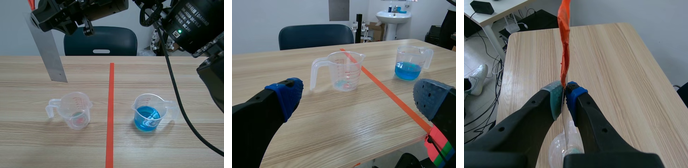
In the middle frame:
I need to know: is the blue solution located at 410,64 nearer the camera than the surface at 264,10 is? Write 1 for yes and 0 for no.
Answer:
1
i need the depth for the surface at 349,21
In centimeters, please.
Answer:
Depth: 236.5 cm.
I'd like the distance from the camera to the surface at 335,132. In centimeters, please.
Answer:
The surface at 335,132 sits about 26.0 cm away.
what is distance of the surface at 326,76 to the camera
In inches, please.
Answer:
About 17.3 in from the camera.
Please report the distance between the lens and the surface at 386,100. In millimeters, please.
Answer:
I'd estimate 348 mm.
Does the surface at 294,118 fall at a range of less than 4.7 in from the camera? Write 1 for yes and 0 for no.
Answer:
0
